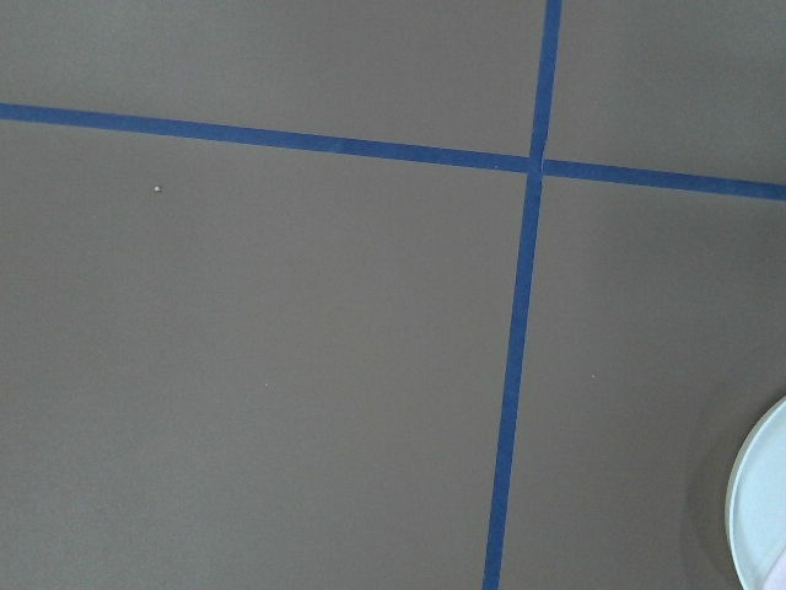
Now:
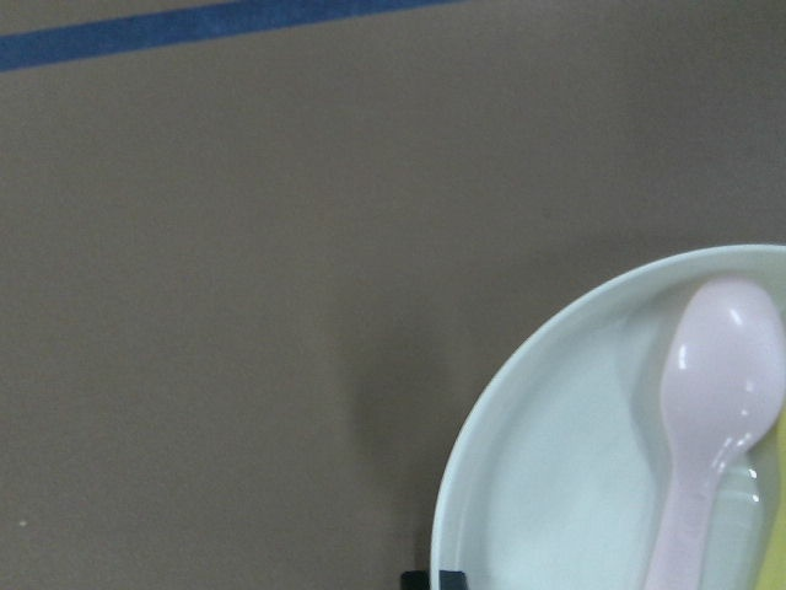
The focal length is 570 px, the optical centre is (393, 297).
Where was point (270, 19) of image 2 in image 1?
[750, 192]
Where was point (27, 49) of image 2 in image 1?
[642, 177]
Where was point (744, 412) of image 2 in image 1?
out of view
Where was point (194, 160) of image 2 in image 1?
[698, 245]
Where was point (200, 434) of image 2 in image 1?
[663, 364]
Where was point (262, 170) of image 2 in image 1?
[725, 258]
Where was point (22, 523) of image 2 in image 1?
[579, 375]
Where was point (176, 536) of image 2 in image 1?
[639, 403]
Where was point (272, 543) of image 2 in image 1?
[677, 421]
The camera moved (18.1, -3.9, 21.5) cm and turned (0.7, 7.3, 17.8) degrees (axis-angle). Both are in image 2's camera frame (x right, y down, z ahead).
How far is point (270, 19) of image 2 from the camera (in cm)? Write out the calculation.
Match in image 1: (750, 192)
Lens distortion: small
Without the rotation = (750, 192) rotated by (-0.7, -7.3, -17.8) degrees = (612, 119)
Shift in x = 612 - 270 = 342 px
Pixels from centre = 612 - 393 = 219 px
Depth = (focal length · move right - pixels from centre · move ahead) / shift = (570 · 18.1 - 219 · 21.5) / 342 = (10317 - 4708.5) / 342 = 5608.5 / 342 = 16.4 cm
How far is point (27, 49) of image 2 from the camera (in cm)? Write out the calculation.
Match in image 1: (642, 177)
Lens distortion: small
Without the rotation = (642, 177) rotated by (-0.7, -7.3, -17.8) degrees = (516, 133)
Shift in x = 516 - 27 = 489 px
Pixels from centre = 516 - 393 = 123 px
Depth = (focal length · move right - pixels from centre · move ahead) / shift = (570 · 18.1 - 123 · 21.5) / 489 = (10317 - 2644.5) / 489 = 7672.5 / 489 = 15.7 cm
